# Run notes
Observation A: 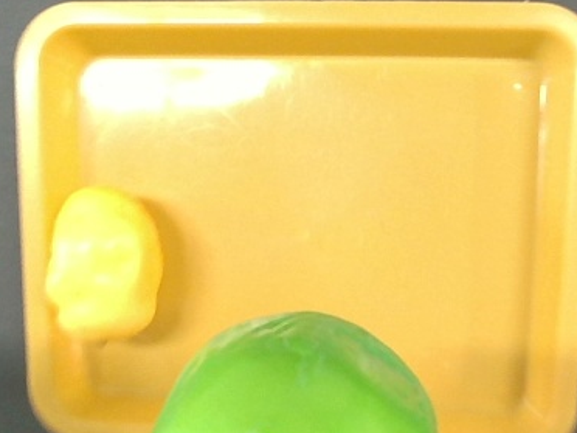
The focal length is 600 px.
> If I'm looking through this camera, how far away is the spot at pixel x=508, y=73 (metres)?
0.356 m
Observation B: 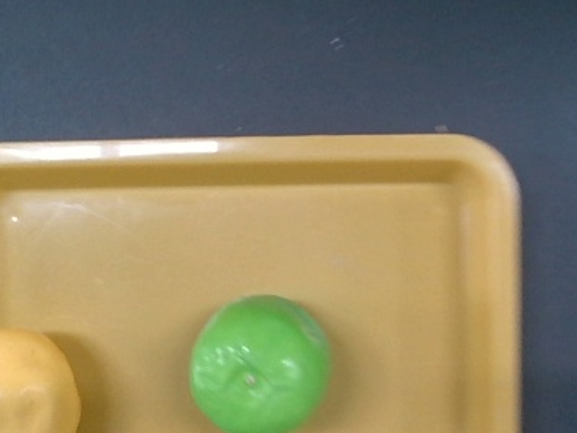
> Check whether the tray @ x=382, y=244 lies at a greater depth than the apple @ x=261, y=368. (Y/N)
Y
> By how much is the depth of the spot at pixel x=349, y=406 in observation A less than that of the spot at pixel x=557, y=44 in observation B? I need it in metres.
0.229 m
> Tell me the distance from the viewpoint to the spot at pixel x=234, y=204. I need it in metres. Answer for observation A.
0.376 m
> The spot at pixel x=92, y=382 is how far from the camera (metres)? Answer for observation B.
0.360 m
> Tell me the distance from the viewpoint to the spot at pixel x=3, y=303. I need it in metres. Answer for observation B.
0.366 m
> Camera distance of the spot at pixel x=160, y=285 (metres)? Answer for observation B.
0.361 m
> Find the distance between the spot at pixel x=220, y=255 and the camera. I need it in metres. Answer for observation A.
0.378 m
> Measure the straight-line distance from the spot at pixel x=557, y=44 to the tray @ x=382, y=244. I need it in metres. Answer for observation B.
0.158 m
